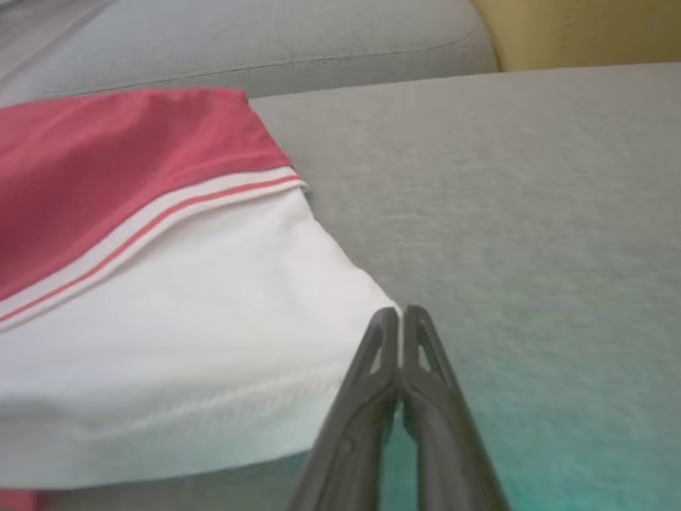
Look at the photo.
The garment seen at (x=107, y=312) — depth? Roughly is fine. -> 14 centimeters
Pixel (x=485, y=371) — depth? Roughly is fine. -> 11 centimeters
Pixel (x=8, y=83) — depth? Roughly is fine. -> 167 centimeters
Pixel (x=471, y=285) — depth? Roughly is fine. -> 13 centimeters
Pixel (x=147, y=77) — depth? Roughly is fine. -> 47 centimeters
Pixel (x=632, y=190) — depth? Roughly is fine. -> 16 centimeters
